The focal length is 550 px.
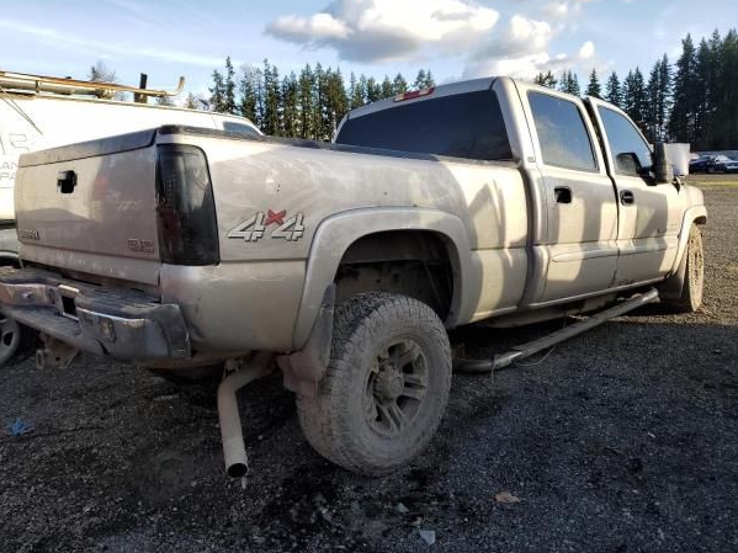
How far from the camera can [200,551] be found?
2139mm

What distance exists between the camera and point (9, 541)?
7.26 feet

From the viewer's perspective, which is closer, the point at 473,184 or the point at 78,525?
the point at 78,525

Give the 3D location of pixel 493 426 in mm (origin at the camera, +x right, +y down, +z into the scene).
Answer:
(702, 848, 3124)

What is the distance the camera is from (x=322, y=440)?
2.44m

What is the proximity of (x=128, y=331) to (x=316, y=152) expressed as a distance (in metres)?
1.02

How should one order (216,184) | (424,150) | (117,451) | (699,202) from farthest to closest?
1. (699,202)
2. (424,150)
3. (117,451)
4. (216,184)

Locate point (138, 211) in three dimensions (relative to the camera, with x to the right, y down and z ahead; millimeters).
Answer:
(-875, -248, 2111)

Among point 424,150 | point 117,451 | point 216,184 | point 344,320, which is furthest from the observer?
point 424,150

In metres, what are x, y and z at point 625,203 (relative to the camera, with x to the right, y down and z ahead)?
(1.99, -0.56, 4.29)

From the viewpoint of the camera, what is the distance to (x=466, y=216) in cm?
296

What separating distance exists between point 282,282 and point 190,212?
0.44 meters

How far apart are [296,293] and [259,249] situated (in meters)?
0.24

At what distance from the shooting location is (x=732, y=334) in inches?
187

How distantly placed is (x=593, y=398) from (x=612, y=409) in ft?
0.59

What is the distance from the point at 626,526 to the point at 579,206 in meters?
2.15

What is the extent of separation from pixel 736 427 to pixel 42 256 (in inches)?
151

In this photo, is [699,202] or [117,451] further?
[699,202]

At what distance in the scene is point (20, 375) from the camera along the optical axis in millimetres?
4237

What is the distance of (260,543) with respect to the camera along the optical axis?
7.11ft

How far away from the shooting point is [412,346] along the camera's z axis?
8.99 feet

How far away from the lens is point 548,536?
2180 millimetres

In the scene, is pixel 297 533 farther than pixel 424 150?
No
